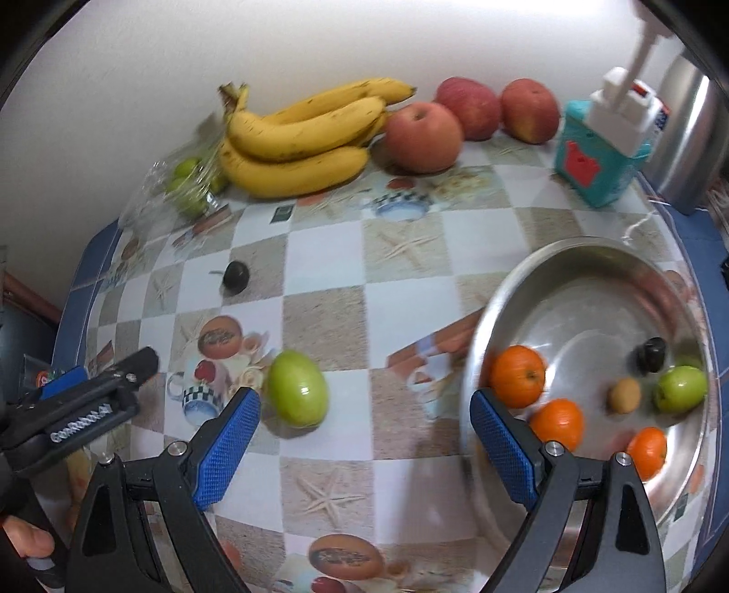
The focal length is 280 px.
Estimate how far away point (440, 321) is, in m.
0.180
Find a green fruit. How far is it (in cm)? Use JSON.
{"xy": [297, 387], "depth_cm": 15.2}
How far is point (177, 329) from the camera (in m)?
0.230
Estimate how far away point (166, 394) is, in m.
0.208
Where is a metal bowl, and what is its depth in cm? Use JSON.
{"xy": [581, 301], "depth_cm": 15.9}
